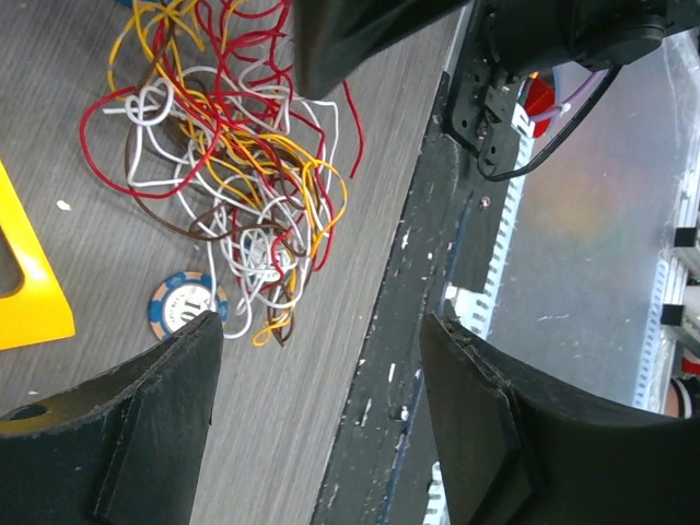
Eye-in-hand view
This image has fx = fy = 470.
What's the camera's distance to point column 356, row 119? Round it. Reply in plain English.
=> Judging by eye, point column 356, row 119 is 0.30 m from the camera.
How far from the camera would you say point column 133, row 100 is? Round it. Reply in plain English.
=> The range from the camera to point column 133, row 100 is 0.22 m.
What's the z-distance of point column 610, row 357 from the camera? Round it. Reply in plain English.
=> From where the picture was taken, point column 610, row 357 is about 0.56 m away.
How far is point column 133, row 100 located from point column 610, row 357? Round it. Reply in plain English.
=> Going straight from point column 133, row 100 to point column 610, row 357 covers 0.56 m.
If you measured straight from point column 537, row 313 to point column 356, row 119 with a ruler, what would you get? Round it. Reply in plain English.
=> distance from point column 537, row 313 to point column 356, row 119 is roughly 0.26 m
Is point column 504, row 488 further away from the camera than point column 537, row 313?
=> no
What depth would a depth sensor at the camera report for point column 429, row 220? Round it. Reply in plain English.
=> From the viewpoint of this photo, point column 429, row 220 is 0.35 m away.
